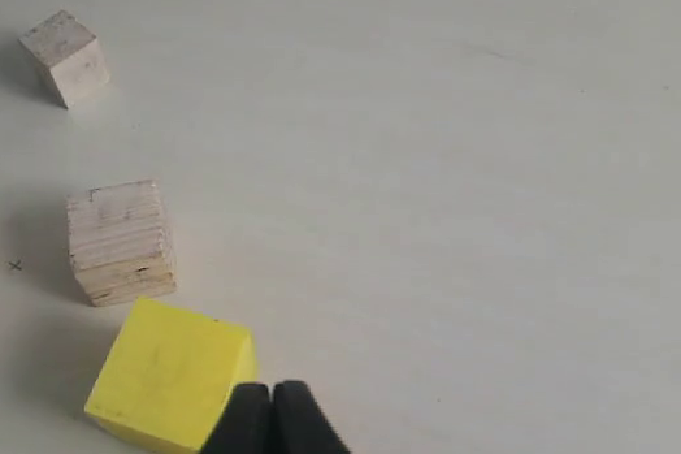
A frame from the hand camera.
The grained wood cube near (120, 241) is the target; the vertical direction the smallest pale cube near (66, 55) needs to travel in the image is down.
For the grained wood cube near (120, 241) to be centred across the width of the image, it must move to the right.
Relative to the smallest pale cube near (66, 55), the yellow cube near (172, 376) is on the right in the image.
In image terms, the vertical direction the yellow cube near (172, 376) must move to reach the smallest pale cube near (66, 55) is up.
